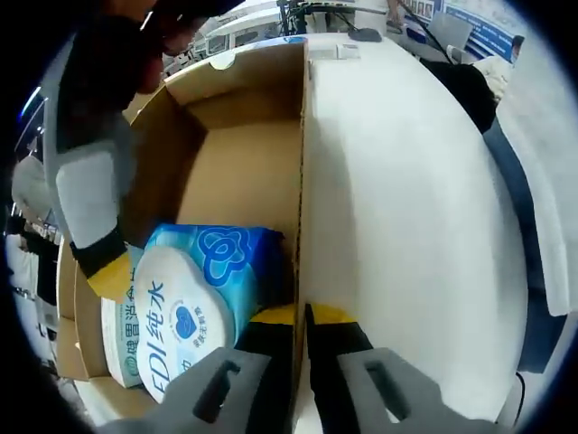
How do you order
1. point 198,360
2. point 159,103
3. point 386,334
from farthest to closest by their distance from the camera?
point 159,103, point 386,334, point 198,360

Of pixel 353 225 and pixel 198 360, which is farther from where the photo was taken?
pixel 353 225

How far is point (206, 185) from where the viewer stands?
175mm

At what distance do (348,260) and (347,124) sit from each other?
0.144 metres

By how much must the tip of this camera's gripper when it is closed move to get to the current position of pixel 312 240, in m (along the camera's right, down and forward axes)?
(0.012, -0.034, 0.019)

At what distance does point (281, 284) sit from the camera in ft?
0.389

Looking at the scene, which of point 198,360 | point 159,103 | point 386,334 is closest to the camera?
point 198,360

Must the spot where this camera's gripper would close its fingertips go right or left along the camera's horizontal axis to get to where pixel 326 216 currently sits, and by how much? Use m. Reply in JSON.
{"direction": "right", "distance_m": 0.024}

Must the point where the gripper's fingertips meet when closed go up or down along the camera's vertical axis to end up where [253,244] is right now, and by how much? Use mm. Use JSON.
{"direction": "up", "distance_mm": 37}

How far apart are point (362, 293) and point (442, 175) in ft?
0.464

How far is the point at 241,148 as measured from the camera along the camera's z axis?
18.7 cm

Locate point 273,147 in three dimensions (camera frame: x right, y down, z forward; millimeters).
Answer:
(-26, -71, 180)

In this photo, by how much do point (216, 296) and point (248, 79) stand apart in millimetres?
179

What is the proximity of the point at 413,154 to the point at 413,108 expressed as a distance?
0.094m

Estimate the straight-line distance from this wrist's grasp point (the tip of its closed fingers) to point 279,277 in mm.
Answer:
19

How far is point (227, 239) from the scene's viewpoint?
9.5 centimetres

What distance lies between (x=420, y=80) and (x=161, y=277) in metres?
0.432

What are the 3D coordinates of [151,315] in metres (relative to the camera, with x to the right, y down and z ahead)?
(-0.082, 0.053, 0.071)

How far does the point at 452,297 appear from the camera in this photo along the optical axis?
0.354 ft

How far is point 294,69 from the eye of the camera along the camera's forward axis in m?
0.131

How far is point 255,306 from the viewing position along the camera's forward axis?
0.278 feet

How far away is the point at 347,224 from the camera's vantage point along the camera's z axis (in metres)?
0.144

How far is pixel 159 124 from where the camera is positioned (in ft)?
0.448

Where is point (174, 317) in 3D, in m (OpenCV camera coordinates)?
(-0.062, 0.049, 0.070)

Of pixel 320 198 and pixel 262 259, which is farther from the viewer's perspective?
pixel 320 198

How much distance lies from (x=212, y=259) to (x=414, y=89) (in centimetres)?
34.0
